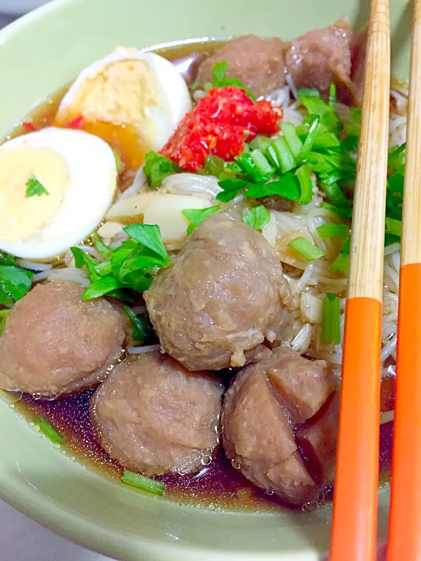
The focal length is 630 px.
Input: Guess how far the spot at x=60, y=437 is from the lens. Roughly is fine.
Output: 18 centimetres
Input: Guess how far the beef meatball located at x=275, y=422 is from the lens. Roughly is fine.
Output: 16 centimetres
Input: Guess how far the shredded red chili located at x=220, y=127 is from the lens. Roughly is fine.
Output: 20 centimetres
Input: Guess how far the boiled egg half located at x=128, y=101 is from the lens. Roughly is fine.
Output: 22 centimetres
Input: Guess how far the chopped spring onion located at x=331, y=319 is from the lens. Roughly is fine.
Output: 18 centimetres
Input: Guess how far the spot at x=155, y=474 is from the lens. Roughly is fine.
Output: 17 centimetres
